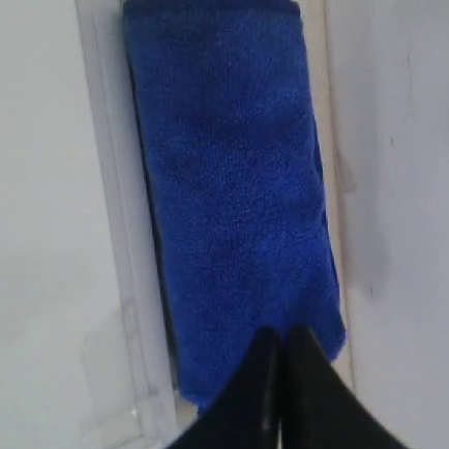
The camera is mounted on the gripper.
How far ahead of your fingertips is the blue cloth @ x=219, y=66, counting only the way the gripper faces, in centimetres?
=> approximately 7.5 cm
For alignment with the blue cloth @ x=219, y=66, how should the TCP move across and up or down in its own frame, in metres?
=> left 0.021 m, up 0.063 m
